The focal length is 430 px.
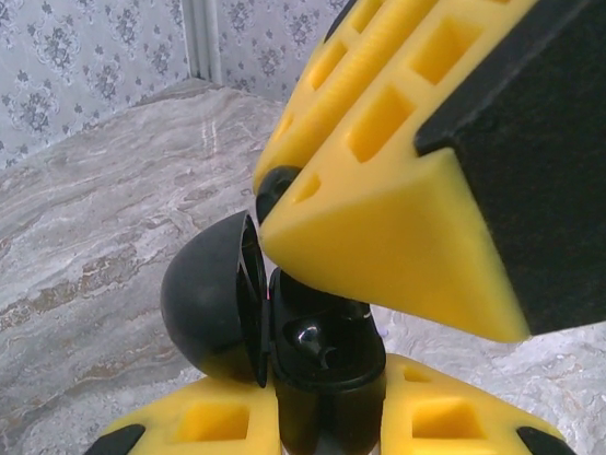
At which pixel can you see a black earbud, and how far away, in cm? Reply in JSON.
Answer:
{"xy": [309, 339], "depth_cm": 7.5}

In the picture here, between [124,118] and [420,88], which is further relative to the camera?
[124,118]

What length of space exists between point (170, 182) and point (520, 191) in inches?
19.74

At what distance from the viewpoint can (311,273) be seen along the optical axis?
0.071 metres

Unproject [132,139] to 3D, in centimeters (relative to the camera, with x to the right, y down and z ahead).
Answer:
(-22.7, -11.8, 58.1)

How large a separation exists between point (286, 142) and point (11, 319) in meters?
0.373

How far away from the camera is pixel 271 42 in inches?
28.14

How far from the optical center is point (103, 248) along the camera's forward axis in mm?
423

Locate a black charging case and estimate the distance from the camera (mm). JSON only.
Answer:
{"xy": [334, 397], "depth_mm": 67}

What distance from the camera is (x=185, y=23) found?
72.9 centimetres

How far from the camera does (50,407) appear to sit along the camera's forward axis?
30.4 cm

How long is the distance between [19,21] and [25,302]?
340 millimetres

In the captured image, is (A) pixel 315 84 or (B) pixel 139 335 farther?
(B) pixel 139 335

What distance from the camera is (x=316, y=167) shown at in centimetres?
6.5

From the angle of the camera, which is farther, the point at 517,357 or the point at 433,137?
the point at 517,357

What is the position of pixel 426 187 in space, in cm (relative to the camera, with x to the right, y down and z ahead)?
(1.3, -0.4, 4.3)

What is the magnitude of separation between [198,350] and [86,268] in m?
0.382

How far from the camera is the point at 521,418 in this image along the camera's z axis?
0.203ft

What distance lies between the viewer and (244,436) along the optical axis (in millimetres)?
70
